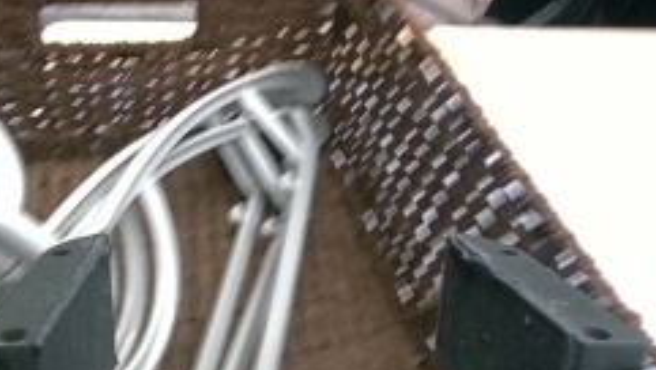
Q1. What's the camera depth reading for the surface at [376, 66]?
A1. 322 millimetres.

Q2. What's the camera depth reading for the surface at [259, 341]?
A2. 275 millimetres.

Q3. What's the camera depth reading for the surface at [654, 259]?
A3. 417 millimetres.

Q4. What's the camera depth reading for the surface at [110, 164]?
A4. 252 millimetres.

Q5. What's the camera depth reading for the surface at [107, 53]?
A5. 306 millimetres.

